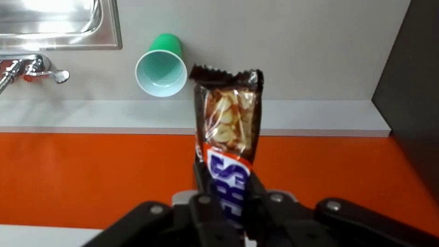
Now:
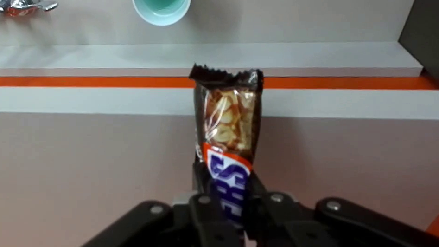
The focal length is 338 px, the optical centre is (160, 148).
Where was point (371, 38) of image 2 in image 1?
[347, 97]
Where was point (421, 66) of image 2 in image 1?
[389, 129]
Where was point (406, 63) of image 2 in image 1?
[377, 125]
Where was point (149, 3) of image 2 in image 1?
[149, 74]
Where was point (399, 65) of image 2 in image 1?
[371, 125]
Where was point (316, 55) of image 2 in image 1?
[299, 114]
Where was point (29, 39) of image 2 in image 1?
[41, 95]
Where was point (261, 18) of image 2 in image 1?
hidden
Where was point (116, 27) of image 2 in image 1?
[119, 86]
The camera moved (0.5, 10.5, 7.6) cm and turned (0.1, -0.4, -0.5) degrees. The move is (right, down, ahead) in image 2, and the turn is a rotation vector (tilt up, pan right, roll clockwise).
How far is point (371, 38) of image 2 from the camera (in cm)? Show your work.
Same point in image 1: (347, 97)
Lens distortion: small
Corrected for the turn = (347, 97) rotated by (-0.1, 0.4, 0.5) degrees = (350, 99)
Parallax in y = 99 − 38 = 61 px
Pixels from centre = 99 − 148 = -49 px
Depth = (focal length × move down − pixels from centre × move ahead) / parallax = (338 × 10.5 − (-49) × 7.6) / 61 = (3549 − (-372.4)) / 61 = 3921.4 / 61 = 64.3 cm
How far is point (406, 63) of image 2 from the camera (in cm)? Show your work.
Same point in image 1: (377, 125)
Lens distortion: small
Corrected for the turn = (377, 125) rotated by (-0.1, 0.4, 0.5) degrees = (381, 127)
Parallax in y = 127 − 63 = 64 px
Pixels from centre = 127 − 148 = -21 px
Depth = (focal length × move down − pixels from centre × move ahead) / parallax = (338 × 10.5 − (-21) × 7.6) / 64 = (3549 − (-159.6)) / 64 = 3708.6 / 64 = 57.9 cm
